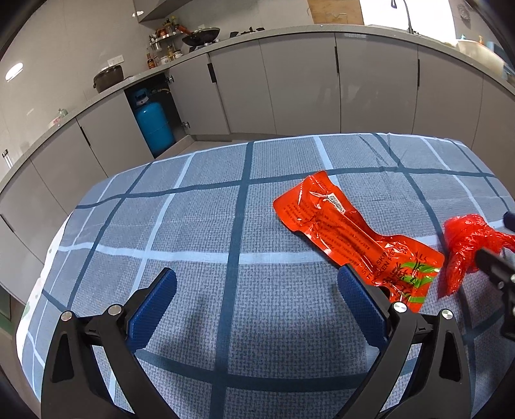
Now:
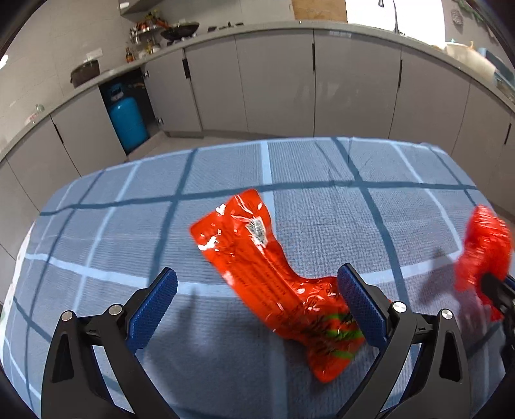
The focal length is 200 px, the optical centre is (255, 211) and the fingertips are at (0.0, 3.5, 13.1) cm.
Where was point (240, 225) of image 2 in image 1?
[318, 200]
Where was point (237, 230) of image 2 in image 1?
[316, 204]
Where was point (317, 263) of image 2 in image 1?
[382, 230]
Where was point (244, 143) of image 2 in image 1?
[297, 137]
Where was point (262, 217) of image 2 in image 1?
[335, 193]
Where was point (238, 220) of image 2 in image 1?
[316, 196]
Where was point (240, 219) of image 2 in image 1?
[317, 195]
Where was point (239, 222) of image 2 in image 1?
[317, 197]
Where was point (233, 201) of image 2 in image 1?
[308, 181]
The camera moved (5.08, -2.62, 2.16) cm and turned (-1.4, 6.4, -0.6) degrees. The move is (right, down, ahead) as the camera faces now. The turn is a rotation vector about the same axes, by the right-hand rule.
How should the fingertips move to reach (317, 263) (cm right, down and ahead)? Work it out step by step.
In image 1: (382, 230)
Lens distortion: large, but it has little effect on this depth
Corrected for the turn = (382, 230) rotated by (1.4, -6.4, 0.6) degrees = (352, 225)
Disparity in y = 225 - 263 = -38 px
Pixels from centre = 225 - 211 = 14 px
Depth = (focal length * move down - pixels from centre * move ahead) / disparity = (200 * (-2.62) - 14 * 2.16) / (-38) = (-524 - 30.24) / (-38) = -554.24 / (-38) = 14.6 cm
Right of the camera ~ 4.8 cm
Down from the camera ~ 4.0 cm
From the fingertips = (right, down, depth) - fingertips = (4.8, 4.0, 14.6) - (0.0, 3.5, 13.1) = (4.8, 0.5, 1.5) cm
If I closed now, would that point be between the fingertips? maybe
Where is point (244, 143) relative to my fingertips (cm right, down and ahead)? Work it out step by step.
In image 1: (297, 137)
Lens distortion: too large to triangulate
Depth ~ 27.7 cm
Right of the camera ~ -1.5 cm
Down from the camera ~ -9.9 cm
From the fingertips = (right, down, depth) - fingertips = (-1.5, -9.9, 27.7) - (0.0, 3.5, 13.1) = (-1.5, -13.4, 14.6) cm
If I closed now, would that point be between the fingertips? no
